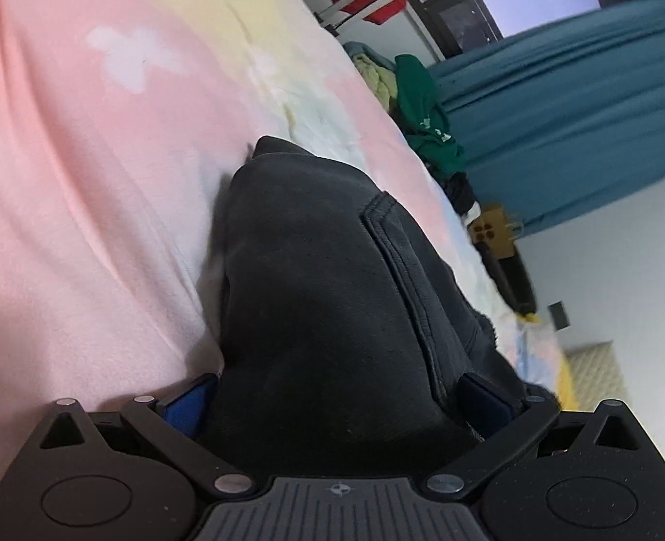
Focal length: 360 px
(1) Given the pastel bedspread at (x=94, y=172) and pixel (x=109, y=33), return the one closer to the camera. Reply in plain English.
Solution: Going with the pastel bedspread at (x=94, y=172).
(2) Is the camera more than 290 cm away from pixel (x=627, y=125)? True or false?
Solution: false
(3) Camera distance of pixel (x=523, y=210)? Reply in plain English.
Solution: The depth is 212 cm.
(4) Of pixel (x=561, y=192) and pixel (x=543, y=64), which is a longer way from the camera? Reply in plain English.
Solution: My answer is pixel (x=561, y=192).
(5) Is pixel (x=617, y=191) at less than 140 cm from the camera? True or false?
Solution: false
